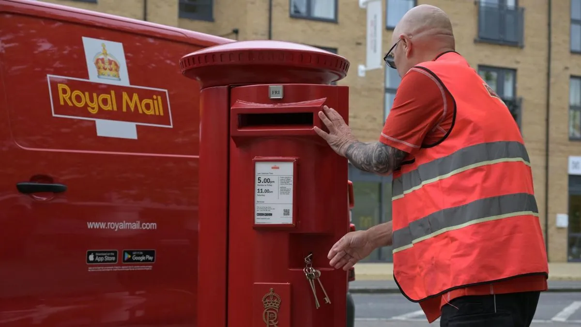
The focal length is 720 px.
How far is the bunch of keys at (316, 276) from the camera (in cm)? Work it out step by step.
Edges: (309, 253), (326, 303)
True size ≈ 21.5 cm
Apparent size = √((326 − 309)² + (303 − 253)²) = 53 px
Distance from the camera = focal length × true size / apparent size = 720 × 21.5 / 53 = 292.1 cm
